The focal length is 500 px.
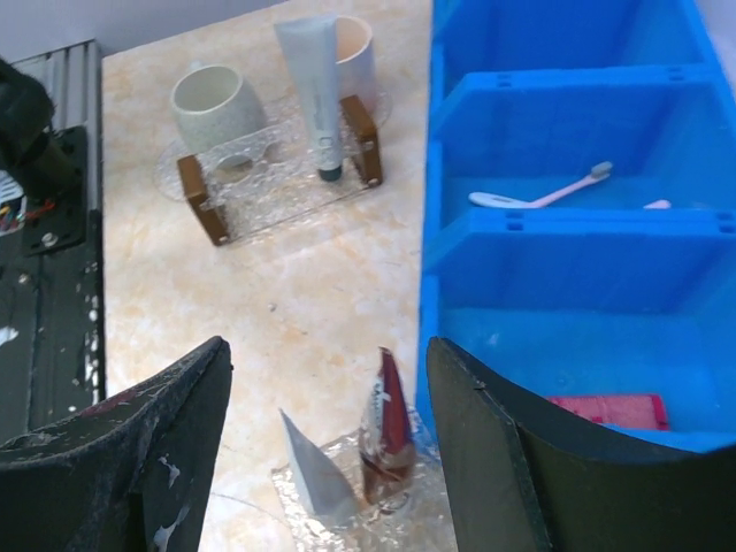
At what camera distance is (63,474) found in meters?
0.056

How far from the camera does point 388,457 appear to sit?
241 mm

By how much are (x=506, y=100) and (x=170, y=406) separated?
1.379 feet

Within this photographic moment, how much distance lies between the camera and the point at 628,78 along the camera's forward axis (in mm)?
419

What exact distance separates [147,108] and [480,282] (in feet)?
1.663

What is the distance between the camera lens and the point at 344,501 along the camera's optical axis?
0.275 m

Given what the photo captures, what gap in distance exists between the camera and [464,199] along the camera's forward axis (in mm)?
508

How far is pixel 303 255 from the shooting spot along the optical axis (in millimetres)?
495

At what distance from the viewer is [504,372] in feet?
1.349

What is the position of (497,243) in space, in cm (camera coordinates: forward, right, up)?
(36.2, 9.2, 2.3)

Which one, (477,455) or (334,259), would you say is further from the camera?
(334,259)

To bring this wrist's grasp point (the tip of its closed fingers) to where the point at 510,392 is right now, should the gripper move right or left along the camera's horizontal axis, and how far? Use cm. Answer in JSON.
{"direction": "right", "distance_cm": 3.9}

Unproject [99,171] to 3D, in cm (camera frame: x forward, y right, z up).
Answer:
(59.2, -33.0, 12.8)

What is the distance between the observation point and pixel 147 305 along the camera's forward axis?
482 millimetres

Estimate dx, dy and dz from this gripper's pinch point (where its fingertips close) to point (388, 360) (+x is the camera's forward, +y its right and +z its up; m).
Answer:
(0.095, 0.021, -0.020)

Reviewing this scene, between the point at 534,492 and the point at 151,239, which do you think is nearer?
the point at 534,492

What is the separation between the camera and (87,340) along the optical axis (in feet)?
1.523

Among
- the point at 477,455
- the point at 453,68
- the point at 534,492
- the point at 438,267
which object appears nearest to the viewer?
the point at 534,492

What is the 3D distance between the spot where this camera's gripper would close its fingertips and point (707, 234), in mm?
303

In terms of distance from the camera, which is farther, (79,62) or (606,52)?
(79,62)

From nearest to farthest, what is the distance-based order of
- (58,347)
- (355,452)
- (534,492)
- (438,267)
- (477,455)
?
(534,492) < (477,455) < (355,452) < (438,267) < (58,347)

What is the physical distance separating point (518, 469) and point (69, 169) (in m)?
0.623

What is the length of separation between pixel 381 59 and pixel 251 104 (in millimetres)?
219

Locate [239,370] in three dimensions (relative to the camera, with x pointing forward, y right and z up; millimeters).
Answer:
(436, -114, -84)

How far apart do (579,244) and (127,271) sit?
42.8cm

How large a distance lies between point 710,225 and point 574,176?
18.5cm

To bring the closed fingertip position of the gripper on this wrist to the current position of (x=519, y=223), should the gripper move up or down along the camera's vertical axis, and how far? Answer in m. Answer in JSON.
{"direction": "up", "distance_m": 0.058}
